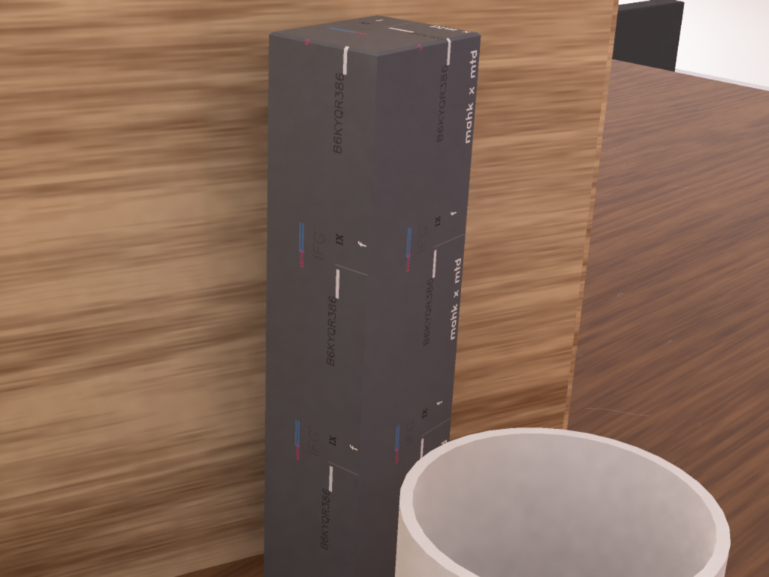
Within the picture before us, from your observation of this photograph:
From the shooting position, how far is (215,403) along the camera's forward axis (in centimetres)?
38.1

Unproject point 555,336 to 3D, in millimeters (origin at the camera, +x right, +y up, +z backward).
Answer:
(65, -18, -444)

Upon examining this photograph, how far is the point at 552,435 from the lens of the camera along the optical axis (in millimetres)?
302

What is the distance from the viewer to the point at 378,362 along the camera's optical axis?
0.331m

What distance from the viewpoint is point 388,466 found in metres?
0.351

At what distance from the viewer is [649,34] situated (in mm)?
3313

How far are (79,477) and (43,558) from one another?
3.0 cm

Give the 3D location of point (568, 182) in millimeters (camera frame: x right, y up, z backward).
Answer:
(66, 38, -420)

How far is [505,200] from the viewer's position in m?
0.409

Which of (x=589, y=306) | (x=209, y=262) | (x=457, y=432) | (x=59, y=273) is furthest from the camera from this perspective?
(x=589, y=306)

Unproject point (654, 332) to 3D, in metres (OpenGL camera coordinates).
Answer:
(0.142, -0.023, -0.610)

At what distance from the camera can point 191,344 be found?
1.211 feet

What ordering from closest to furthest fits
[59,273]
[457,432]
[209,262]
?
[59,273], [209,262], [457,432]

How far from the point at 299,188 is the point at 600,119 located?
14.6cm

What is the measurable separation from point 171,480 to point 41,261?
0.091 meters

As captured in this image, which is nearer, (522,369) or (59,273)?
(59,273)

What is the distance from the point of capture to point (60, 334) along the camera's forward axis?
0.347 m

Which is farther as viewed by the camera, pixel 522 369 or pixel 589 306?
pixel 589 306

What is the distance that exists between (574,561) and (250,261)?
136 millimetres

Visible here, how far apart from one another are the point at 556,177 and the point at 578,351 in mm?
186

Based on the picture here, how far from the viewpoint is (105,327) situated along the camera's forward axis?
0.353m

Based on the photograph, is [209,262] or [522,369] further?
[522,369]

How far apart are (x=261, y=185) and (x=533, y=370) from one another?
0.142 metres
